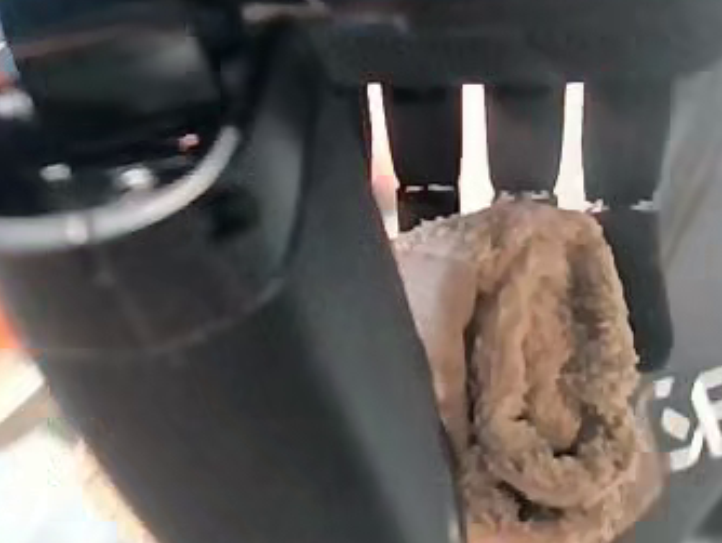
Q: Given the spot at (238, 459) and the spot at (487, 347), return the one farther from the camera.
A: The spot at (487, 347)
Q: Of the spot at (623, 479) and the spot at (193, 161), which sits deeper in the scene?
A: The spot at (623, 479)
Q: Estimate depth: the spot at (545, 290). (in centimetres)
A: 10.4 cm
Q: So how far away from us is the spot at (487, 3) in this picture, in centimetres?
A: 5.4 cm
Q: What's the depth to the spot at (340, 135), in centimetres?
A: 7.1 cm
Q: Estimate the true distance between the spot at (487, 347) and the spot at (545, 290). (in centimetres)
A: 1.4 cm
